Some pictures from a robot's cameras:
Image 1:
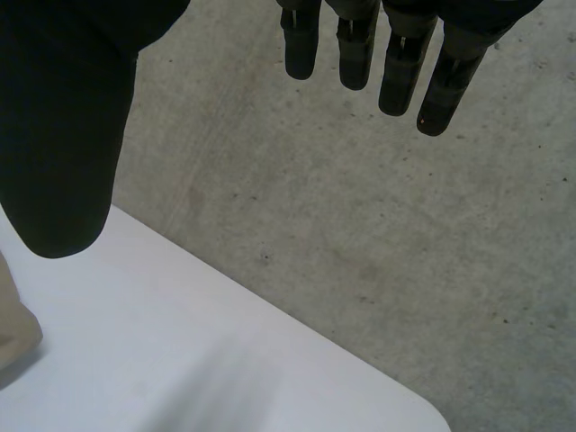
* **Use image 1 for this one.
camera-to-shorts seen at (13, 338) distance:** 12.5 inches
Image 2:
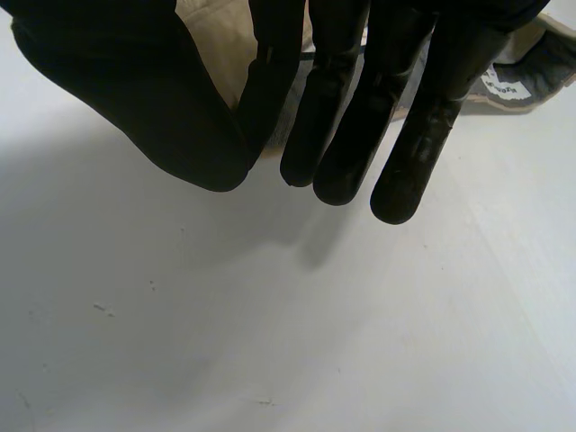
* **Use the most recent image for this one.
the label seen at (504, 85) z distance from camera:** 11.0 inches
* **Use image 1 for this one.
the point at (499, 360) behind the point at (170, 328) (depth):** 6.3 inches
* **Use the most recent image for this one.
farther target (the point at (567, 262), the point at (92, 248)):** the point at (567, 262)
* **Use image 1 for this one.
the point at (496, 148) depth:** 23.4 inches
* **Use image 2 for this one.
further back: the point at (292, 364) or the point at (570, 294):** the point at (570, 294)
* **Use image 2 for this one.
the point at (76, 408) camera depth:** 4.5 inches
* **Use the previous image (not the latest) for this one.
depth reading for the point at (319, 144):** 25.7 inches
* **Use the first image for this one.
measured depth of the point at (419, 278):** 25.6 inches
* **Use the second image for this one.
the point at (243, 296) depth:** 5.6 inches
